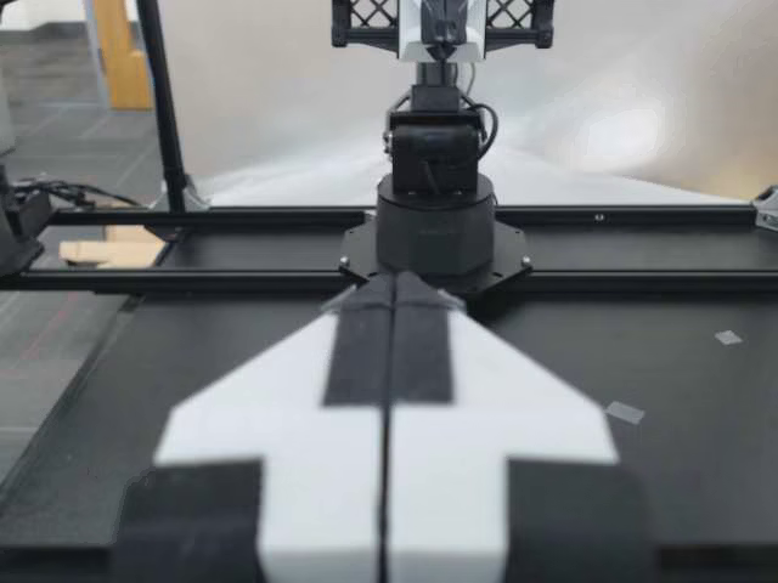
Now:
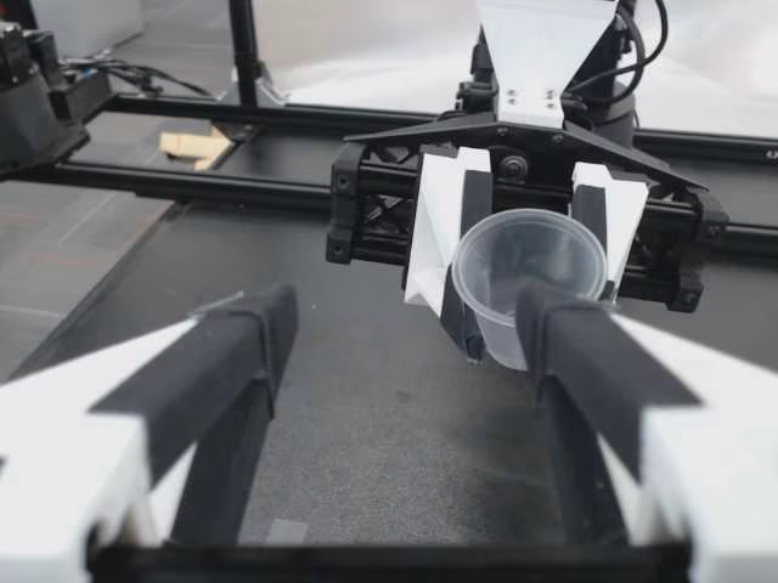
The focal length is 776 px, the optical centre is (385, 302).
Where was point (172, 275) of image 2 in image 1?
[147, 351]
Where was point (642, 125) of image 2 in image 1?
[499, 203]
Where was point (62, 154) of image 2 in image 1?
[25, 265]
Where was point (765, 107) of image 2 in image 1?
[591, 181]
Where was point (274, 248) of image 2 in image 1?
[226, 323]
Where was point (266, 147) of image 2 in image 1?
[196, 244]
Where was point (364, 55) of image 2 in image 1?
[268, 162]
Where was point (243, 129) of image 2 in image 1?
[174, 231]
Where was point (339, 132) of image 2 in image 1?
[258, 227]
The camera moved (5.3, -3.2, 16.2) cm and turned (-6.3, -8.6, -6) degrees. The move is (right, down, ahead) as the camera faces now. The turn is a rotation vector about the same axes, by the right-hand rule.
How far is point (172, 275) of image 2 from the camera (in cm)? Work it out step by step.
Match in image 1: (147, 351)
Lens distortion: small
Corrected for the turn = (147, 351) rotated by (6.3, 8.6, 6) degrees = (270, 247)
Disparity in x = 270 - 172 = 98 px
Pixels from centre = 270 - 385 = -115 px
Depth = (focal length · move right - pixels from centre · move ahead) / disparity = (776 · 5.3 - (-115) · 16.2) / 98 = (4112.8 - (-1863)) / 98 = 5975.8 / 98 = 61.0 cm
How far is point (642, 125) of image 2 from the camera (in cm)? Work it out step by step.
Match in image 1: (499, 203)
Lens distortion: small
Corrected for the turn = (499, 203) rotated by (6.3, 8.6, 6) degrees = (640, 129)
Disparity in y = 129 - 125 = 4 px, too small to triangulate
Depth by eye ≈ 83.4 cm
